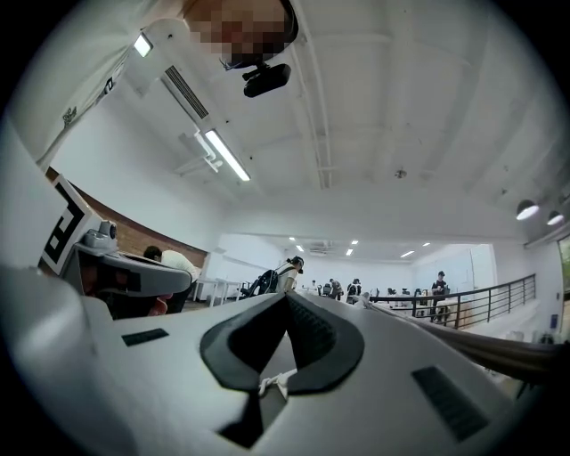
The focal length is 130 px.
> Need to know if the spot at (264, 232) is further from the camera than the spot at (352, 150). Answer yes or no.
Yes
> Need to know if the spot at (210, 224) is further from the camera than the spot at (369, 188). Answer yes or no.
Yes
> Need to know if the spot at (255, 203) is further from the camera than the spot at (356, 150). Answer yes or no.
Yes
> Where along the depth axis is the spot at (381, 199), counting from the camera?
Around 2.82 m
